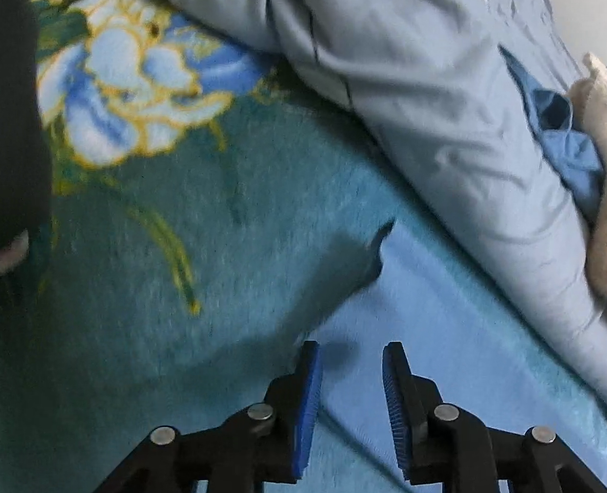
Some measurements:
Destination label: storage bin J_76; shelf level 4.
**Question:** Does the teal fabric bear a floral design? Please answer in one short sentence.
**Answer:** Yes, the teal fabric bears a floral design.

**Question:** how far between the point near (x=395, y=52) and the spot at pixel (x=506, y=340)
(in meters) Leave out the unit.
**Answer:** 0.208

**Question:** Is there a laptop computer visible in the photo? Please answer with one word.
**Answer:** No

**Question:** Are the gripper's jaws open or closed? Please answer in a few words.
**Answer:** They are open.

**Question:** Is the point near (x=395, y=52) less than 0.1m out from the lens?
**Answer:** Nope.

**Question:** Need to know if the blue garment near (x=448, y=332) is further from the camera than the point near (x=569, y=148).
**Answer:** Nope.

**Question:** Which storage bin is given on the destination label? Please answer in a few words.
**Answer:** Storage bin J_76

